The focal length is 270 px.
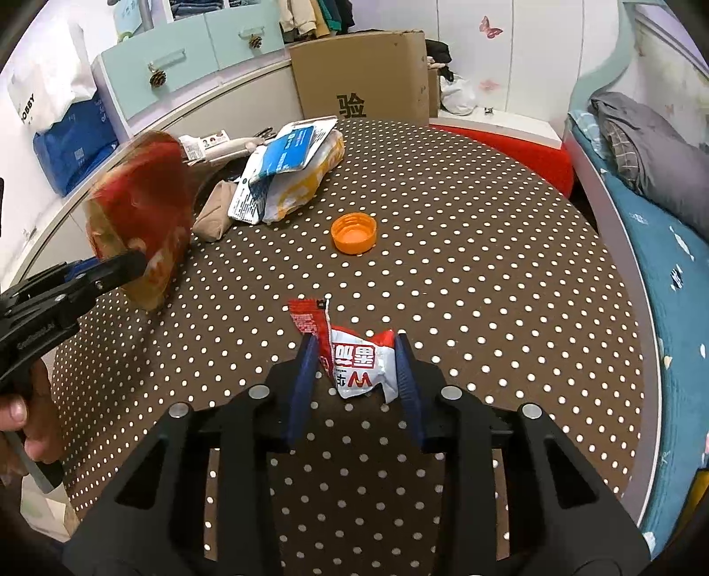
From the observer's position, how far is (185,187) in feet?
0.54

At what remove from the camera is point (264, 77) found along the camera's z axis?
71.5 cm

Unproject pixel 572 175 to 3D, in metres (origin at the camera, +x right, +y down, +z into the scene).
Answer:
(1.053, -0.478, 0.956)

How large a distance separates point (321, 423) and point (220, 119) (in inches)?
32.63

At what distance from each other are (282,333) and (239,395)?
3.08 inches

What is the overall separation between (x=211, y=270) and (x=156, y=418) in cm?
11.7

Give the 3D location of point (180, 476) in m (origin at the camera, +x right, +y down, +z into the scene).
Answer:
(-0.041, 0.047, 0.040)

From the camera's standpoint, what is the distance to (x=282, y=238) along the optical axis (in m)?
0.20

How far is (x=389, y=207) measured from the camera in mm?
206

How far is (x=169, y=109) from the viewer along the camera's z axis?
54.5cm

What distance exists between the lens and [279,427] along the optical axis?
0.206 feet

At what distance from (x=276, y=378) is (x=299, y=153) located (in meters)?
0.15

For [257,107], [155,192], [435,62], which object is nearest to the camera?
[155,192]

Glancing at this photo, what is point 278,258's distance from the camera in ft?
0.61

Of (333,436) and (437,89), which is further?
(437,89)

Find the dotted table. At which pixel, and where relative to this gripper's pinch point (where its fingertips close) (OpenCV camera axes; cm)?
[488, 248], offset (8.8, -5.3, 3.9)

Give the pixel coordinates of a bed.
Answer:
(665, 248)

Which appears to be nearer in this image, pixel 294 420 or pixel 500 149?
pixel 294 420

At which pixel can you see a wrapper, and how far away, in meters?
(359, 363), 0.111 meters

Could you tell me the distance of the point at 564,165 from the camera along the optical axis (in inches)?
36.98
